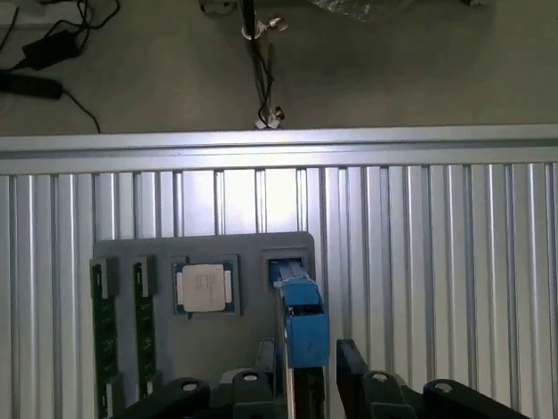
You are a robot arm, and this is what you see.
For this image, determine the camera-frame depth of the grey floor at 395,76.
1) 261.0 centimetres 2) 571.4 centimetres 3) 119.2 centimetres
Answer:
3) 119.2 centimetres
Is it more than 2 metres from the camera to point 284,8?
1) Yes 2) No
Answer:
2) No
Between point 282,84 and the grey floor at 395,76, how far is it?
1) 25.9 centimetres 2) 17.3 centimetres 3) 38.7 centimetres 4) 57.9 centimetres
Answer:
3) 38.7 centimetres
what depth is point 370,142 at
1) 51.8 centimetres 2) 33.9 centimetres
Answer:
2) 33.9 centimetres
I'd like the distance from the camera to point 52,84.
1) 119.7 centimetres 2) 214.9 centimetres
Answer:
1) 119.7 centimetres
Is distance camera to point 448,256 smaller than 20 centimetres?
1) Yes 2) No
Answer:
2) No
